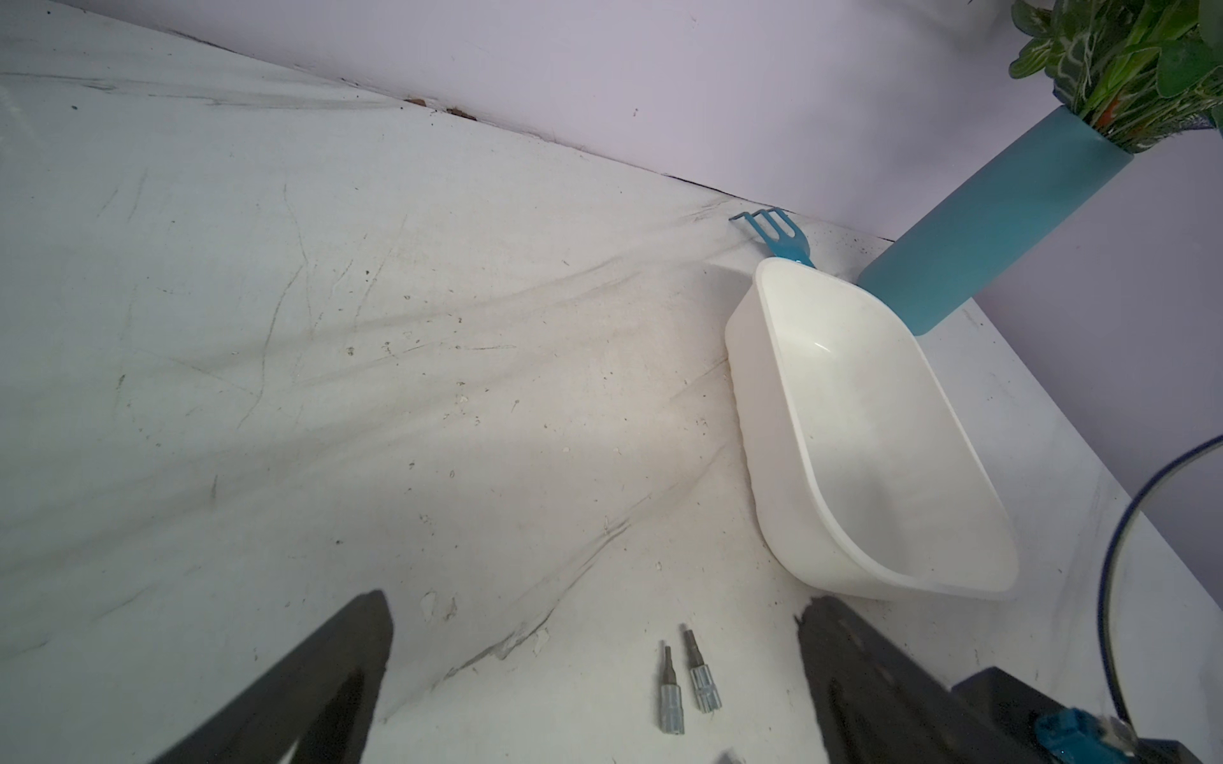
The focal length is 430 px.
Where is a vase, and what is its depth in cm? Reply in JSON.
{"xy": [979, 225], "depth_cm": 41.5}
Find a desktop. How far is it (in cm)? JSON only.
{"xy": [332, 332], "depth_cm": 25.7}
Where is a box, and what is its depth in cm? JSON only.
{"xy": [762, 409], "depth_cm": 29.5}
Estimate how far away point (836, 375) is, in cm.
41.1
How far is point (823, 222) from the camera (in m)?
0.61
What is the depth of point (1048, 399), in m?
0.56
